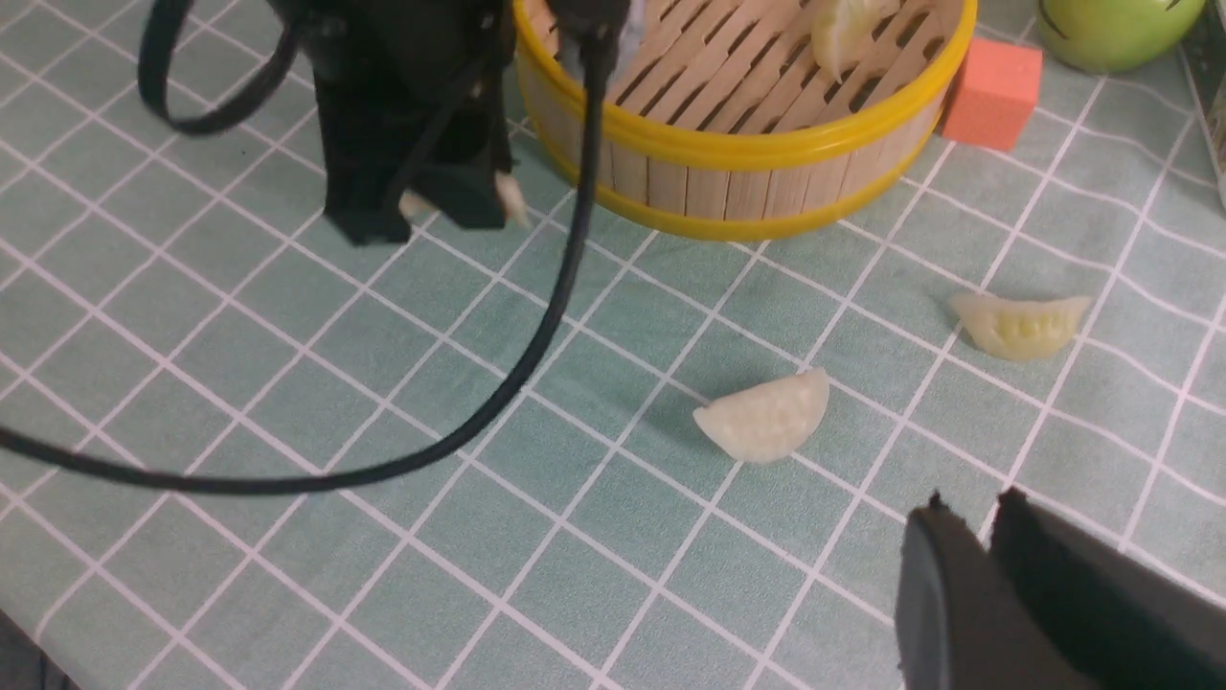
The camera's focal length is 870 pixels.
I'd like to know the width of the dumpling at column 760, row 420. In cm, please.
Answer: 3.1cm.
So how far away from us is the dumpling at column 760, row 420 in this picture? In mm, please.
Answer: 356mm.
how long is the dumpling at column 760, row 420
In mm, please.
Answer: 52mm.
